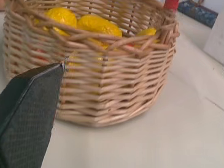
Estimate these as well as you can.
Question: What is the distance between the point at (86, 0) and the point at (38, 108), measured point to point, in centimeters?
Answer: 31.2 centimeters

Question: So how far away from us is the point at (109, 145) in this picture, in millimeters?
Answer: 240 millimeters

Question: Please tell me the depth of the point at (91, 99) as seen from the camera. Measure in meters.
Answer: 0.225 meters

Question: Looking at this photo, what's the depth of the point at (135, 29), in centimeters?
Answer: 36.9 centimeters

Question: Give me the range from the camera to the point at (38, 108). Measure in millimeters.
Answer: 77 millimeters

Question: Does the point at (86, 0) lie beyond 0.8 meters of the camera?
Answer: no

